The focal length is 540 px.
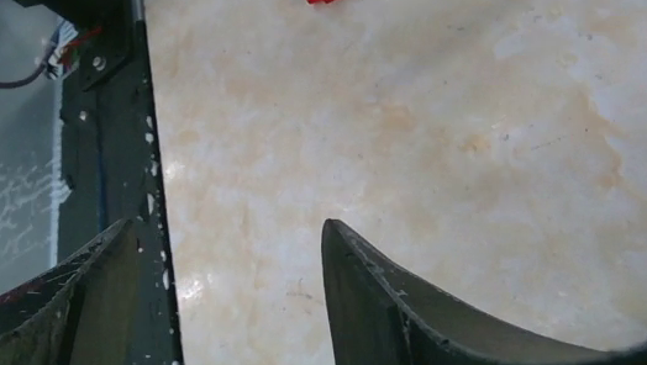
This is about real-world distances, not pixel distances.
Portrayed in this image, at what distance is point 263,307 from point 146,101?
22.3 centimetres

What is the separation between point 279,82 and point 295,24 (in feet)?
0.153

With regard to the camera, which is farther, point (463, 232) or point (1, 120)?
point (1, 120)

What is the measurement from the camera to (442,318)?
86mm

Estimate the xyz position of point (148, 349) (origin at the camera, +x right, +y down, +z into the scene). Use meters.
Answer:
(-0.115, 0.110, 0.342)

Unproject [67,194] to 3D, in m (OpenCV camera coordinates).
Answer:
(-0.226, 0.011, 0.445)

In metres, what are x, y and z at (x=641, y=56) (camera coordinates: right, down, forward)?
(0.140, -0.057, 0.256)

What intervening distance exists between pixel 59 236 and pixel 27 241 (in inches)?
2.03

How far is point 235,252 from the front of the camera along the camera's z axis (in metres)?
0.337

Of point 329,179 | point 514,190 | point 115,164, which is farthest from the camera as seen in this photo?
point 115,164

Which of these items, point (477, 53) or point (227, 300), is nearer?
point (477, 53)

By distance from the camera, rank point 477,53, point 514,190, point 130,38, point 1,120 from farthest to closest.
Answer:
1. point 1,120
2. point 130,38
3. point 477,53
4. point 514,190

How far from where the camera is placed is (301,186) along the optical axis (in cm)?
32.7

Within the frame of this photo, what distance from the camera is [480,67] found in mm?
294

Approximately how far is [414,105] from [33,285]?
24.6cm

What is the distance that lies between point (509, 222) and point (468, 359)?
0.688 feet

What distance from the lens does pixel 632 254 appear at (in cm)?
23.3

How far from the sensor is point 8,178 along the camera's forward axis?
0.515 metres

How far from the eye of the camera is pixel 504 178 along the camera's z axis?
269mm

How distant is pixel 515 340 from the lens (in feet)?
0.250

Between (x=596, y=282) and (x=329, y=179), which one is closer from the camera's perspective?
(x=596, y=282)

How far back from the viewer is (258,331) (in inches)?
12.11

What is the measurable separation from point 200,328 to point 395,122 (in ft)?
0.565
